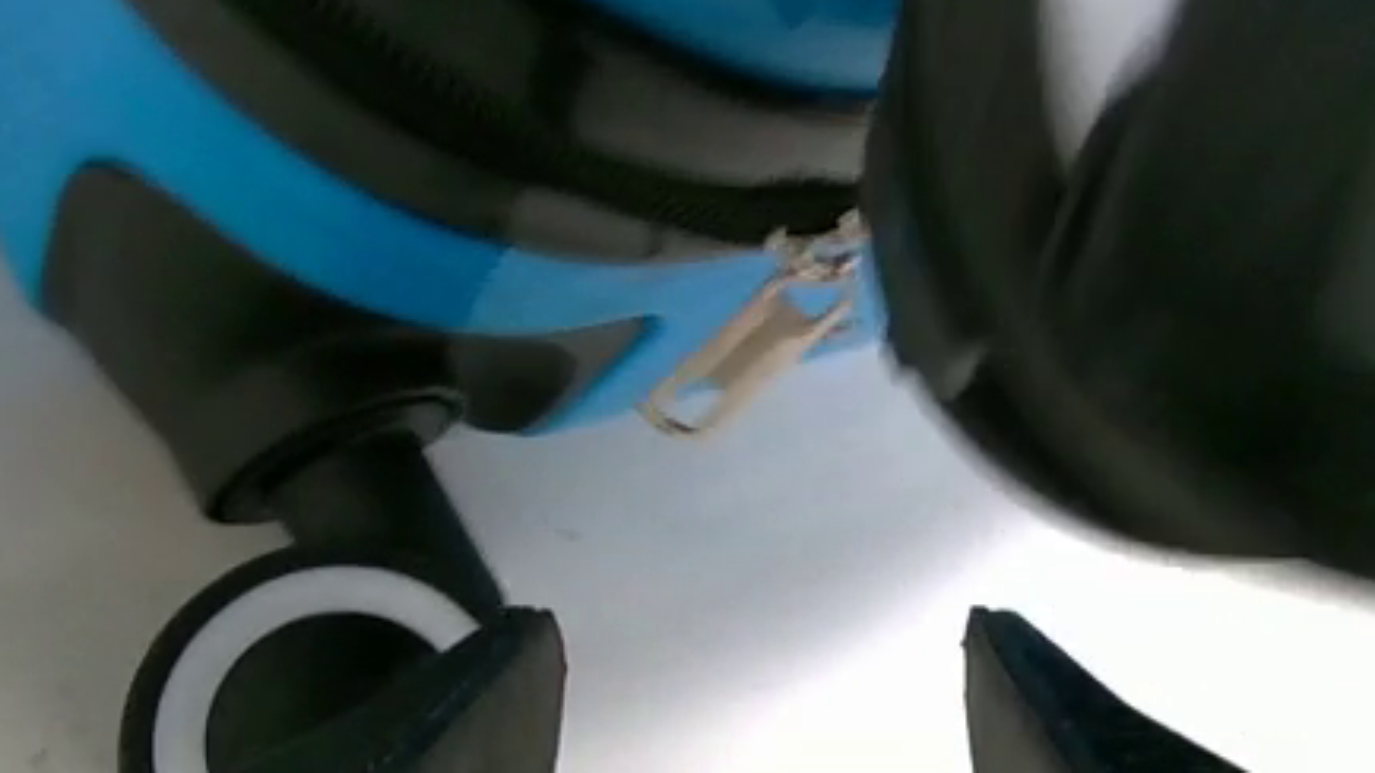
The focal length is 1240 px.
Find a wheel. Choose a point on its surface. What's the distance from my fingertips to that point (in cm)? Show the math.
Where the fingertips would meet: pixel (761, 631), depth ≈ 14.9 cm
Wheel: pixel (305, 628), depth ≈ 17.5 cm
Forward = object depth − fingertip depth = 17.5 − 14.9 = 2.6 cm
Right of the fingertips ≈ -6.5 cm
Down from the fingertips ≈ 0.3 cm
Total distance = √(forward² + right² + down²) = √(2.6² + (-6.5)² + 0.3²) = 7.0 cm
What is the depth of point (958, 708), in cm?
31.0
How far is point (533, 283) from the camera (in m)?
0.161
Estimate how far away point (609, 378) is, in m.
0.210
